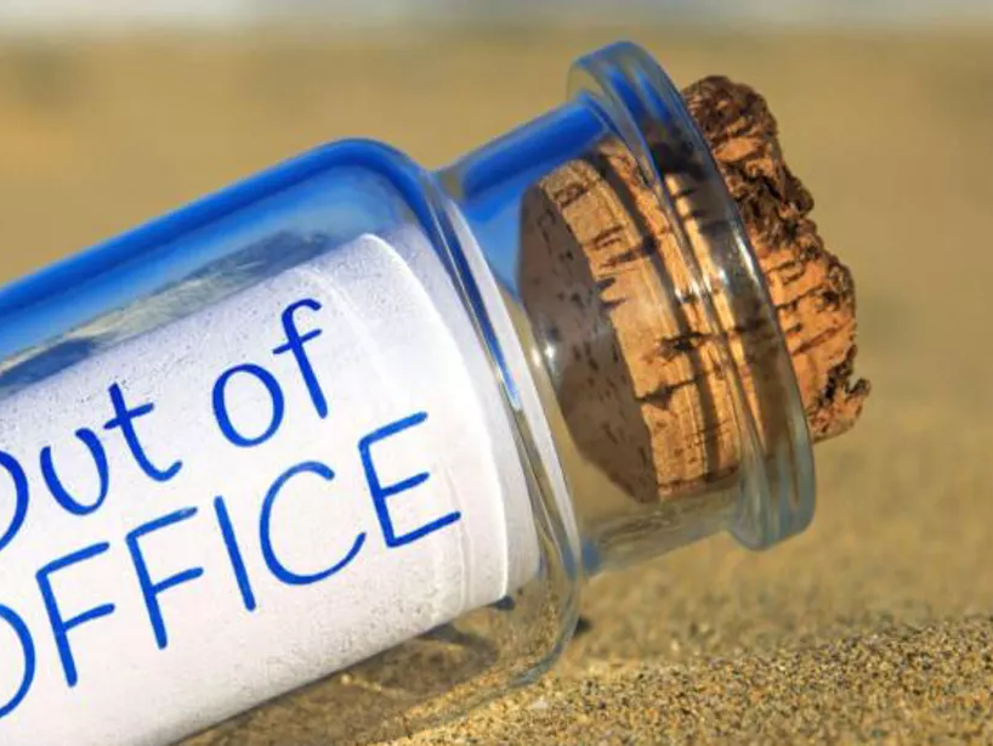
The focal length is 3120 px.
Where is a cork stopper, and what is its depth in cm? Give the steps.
Pixel: (665, 338)
Endpoints: (673, 498), (688, 88)
Span in the image = sqrt((688 - 673)^2 + (498 - 88)^2) = 410 px
Actual span: about 2.0 cm
Distance = focal length * actual span / span in the image = 3120 * 2.0 / 410 = 15.2 cm
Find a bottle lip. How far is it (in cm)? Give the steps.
Pixel: (728, 281)
Endpoints: (624, 41), (804, 526)
Span in the image = sqrt((804 - 624)^2 + (526 - 41)^2) = 517 px
Actual span: about 2.5 cm
Distance = focal length * actual span / span in the image = 3120 * 2.5 / 517 = 15.1 cm
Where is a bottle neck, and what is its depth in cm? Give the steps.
Pixel: (640, 320)
Endpoints: (576, 69), (744, 543)
Span in the image = sqrt((744 - 576)^2 + (543 - 69)^2) = 503 px
Actual span: about 2.4 cm
Distance = focal length * actual span / span in the image = 3120 * 2.4 / 503 = 14.9 cm
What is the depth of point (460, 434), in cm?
14.6
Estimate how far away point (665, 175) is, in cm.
15.0
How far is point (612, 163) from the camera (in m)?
0.153
